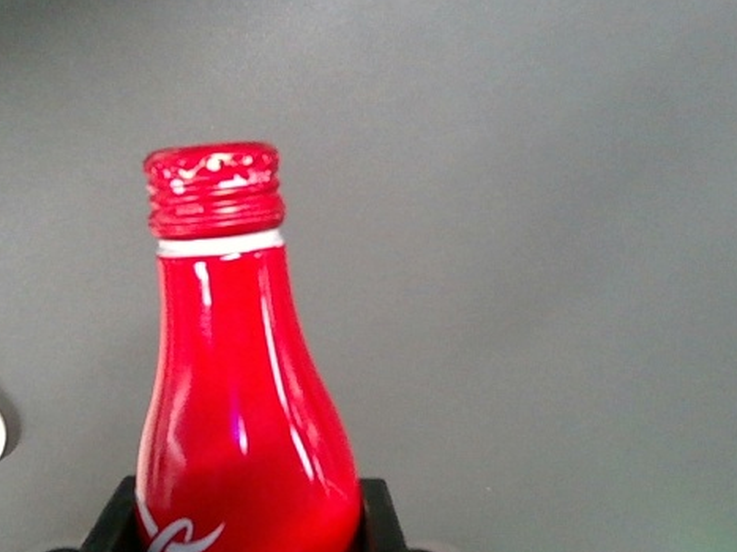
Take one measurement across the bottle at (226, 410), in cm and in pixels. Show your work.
Actual span ≈ 3.7 cm
Edge pixels: (148, 413), (334, 407)
Span in the image = √((334 - 148)² + (413 - 407)²) = 186 px
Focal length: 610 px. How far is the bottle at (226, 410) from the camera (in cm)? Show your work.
Distance from the camera = focal length × actual span / span in the image = 610 × 3.7 / 186 = 12.1 cm
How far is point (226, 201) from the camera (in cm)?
11.2
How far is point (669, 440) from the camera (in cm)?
53.9
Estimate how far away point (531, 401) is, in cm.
51.3
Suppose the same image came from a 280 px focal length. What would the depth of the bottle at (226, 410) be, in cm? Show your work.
Distance from the camera = focal length × actual span / span in the image = 280 × 3.7 / 186 = 5.6 cm
